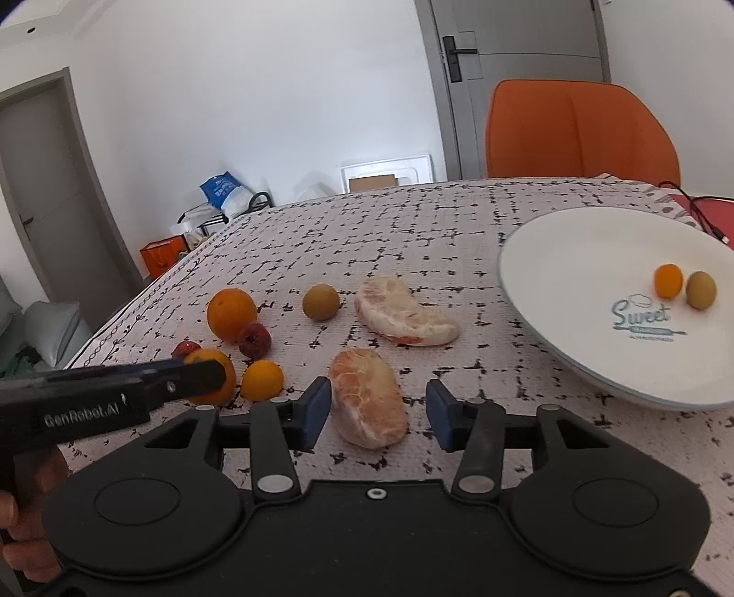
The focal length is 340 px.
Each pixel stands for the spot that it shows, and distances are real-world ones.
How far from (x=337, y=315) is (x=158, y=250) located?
2478mm

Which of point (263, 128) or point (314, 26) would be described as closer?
point (314, 26)

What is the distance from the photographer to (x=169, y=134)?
5.656ft

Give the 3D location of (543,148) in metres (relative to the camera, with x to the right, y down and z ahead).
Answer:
(0.341, -0.318, 0.591)

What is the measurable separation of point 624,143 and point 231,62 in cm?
188.0

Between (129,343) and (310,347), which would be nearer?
(310,347)

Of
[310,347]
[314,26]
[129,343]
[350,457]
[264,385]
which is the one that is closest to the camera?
[350,457]

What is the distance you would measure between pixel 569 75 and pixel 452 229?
1.523 meters

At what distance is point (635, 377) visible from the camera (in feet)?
0.457

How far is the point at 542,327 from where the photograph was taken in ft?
0.480

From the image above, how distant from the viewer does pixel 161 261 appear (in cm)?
217.7

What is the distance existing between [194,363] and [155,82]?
7.787ft

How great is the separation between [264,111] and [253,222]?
1.472 meters

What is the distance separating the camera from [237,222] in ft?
1.766

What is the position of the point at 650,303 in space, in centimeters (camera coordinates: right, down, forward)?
(18.8, 0.0, 18.0)

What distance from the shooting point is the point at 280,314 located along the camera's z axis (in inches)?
10.67

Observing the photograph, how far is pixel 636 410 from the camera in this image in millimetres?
131

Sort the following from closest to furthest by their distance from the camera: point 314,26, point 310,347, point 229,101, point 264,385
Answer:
point 264,385 < point 310,347 < point 314,26 < point 229,101

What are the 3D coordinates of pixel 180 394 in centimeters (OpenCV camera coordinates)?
(-9.9, 4.6, 14.7)

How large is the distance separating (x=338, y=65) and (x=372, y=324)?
1.667 meters

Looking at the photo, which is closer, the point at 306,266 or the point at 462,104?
the point at 306,266

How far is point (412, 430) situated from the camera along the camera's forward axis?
0.159 metres

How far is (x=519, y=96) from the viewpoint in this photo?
573 mm
